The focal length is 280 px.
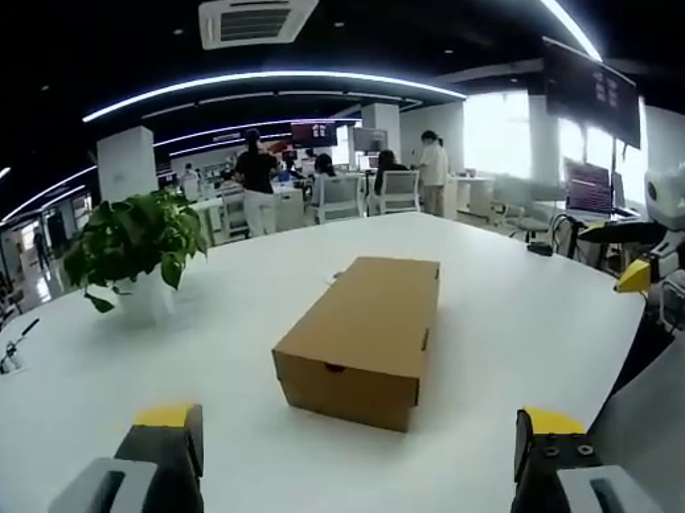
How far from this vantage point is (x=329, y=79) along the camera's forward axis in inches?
170.73

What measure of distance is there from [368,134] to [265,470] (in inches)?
156.38

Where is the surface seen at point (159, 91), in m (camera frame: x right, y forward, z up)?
(-2.648, 2.837, 2.420)

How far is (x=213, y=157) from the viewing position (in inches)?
227.07

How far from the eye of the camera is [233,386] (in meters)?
0.343

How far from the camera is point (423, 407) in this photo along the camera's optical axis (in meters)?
0.286

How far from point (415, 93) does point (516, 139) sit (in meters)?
2.298

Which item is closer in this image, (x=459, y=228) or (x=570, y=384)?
(x=570, y=384)

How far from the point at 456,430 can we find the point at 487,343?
0.182 meters

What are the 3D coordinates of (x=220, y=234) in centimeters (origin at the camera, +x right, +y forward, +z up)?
(-152.8, 325.0, 29.4)

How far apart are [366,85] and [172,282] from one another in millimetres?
5445

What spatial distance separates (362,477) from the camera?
0.207 meters

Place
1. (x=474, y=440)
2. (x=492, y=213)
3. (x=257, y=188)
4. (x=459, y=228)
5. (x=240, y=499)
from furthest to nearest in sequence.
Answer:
1. (x=492, y=213)
2. (x=257, y=188)
3. (x=459, y=228)
4. (x=474, y=440)
5. (x=240, y=499)

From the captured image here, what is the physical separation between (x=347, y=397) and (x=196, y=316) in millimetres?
429

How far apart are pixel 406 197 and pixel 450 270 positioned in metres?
2.628

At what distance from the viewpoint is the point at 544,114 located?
328.1cm

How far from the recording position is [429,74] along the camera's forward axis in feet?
13.750

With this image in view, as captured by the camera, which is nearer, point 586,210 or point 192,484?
point 192,484

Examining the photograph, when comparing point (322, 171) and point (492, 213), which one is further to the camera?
point (492, 213)

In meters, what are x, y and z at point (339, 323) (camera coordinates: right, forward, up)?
(-0.004, 0.320, -0.078)

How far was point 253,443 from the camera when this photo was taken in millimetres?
252

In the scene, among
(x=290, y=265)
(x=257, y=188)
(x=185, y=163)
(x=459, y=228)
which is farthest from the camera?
(x=185, y=163)

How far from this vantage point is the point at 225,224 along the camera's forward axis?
299.2 cm
